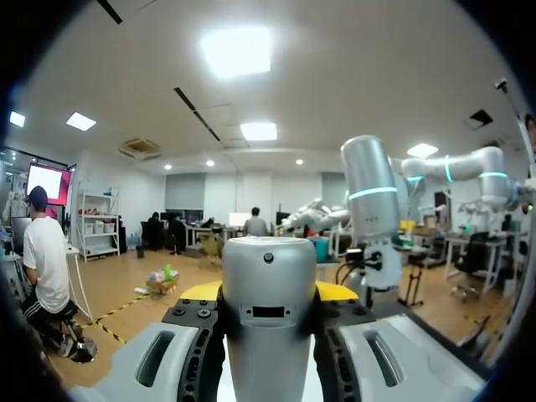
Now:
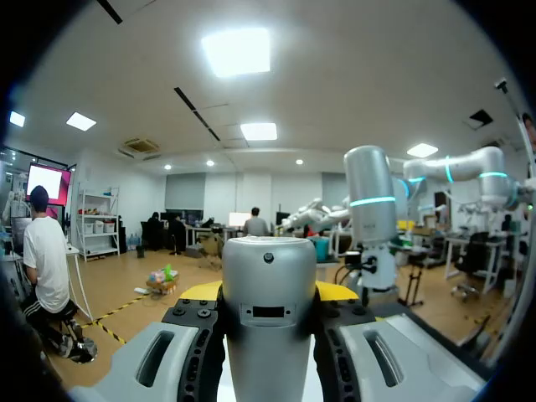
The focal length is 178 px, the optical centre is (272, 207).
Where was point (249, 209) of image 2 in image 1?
[249, 209]
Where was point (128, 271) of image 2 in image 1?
[128, 271]
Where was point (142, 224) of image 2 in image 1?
[142, 224]
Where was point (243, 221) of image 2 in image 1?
[243, 221]
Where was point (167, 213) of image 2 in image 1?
[168, 213]
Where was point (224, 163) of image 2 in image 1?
[224, 163]
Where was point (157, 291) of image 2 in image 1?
[157, 291]
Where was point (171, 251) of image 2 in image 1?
[171, 251]
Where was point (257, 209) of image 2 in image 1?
[257, 209]
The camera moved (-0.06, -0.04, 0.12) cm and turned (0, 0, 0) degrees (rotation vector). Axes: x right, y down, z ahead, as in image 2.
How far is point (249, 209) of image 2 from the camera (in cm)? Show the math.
Same point in image 1: (249, 209)
Lens distortion: small
Corrected for the turn = (249, 209) rotated by (0, 0, 0) degrees = (249, 209)
Parallax in x = 249 - 249 = 0 px, too small to triangulate
Depth by eye ≈ 489.6 cm
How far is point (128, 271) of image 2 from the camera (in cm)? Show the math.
Same point in image 1: (128, 271)
Lens distortion: too large to triangulate
Depth by eye ≈ 228.4 cm
